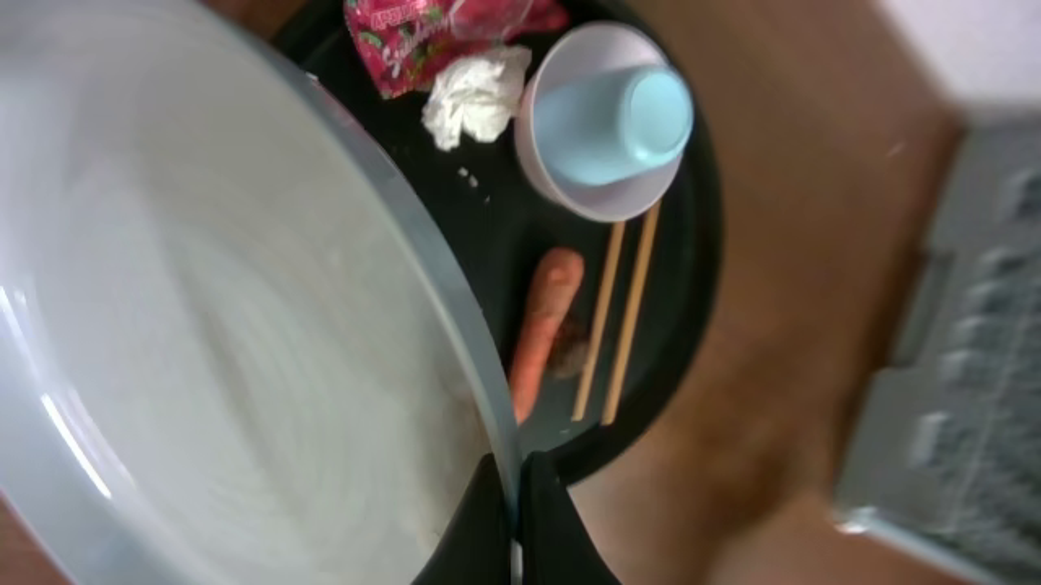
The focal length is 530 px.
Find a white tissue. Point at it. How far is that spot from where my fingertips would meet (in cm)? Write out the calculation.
Where the fingertips would meet: at (517, 480), depth ≈ 9.5 cm
White tissue: at (479, 86), depth ≈ 31.3 cm
Ahead = object depth − fingertip depth = 31.3 − 9.5 = 21.8 cm
Right of the fingertips ≈ -2.5 cm
Down from the fingertips ≈ -15.7 cm
Total distance = √(ahead² + right² + down²) = √(21.8² + (-2.5)² + (-15.7)²) = 27.0 cm
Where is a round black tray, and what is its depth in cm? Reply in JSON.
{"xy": [500, 225], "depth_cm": 36.1}
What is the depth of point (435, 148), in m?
0.334
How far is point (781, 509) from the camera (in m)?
0.550
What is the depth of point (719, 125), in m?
0.456
